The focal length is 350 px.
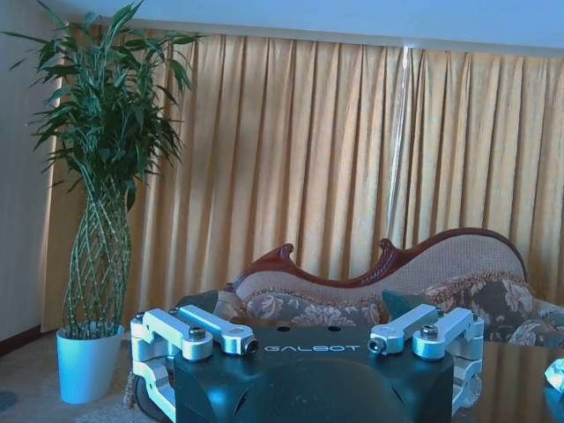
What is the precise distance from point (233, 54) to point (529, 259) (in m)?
2.638

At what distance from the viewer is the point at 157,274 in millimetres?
2561

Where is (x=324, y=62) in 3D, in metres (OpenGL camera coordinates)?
(0.303, 1.135, -2.543)

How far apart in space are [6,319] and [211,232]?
1457mm

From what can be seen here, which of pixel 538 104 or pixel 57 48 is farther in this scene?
pixel 538 104

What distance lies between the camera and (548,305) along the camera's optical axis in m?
1.736

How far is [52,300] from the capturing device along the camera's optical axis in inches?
101.15

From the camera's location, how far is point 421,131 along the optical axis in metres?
2.540

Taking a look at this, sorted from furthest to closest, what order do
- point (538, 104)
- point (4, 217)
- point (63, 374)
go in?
point (538, 104) → point (4, 217) → point (63, 374)

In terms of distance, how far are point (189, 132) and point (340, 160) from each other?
1138 mm

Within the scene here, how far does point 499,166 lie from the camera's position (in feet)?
8.290

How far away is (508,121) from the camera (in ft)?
8.278

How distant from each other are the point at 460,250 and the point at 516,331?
49.7cm

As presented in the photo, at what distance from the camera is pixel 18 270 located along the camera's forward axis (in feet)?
7.686

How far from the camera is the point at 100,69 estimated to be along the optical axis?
178.5 centimetres

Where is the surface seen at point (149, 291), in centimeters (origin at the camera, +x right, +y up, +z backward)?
(-98.7, -55.2, -254.4)

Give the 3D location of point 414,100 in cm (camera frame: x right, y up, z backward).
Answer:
(96.2, 85.4, -253.4)

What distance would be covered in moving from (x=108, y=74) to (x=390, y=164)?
6.392ft

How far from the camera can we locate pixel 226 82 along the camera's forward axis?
256.2 cm

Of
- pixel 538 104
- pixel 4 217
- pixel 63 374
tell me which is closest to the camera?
pixel 63 374

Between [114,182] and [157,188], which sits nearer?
[114,182]

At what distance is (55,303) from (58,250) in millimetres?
401

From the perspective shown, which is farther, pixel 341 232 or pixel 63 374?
pixel 341 232
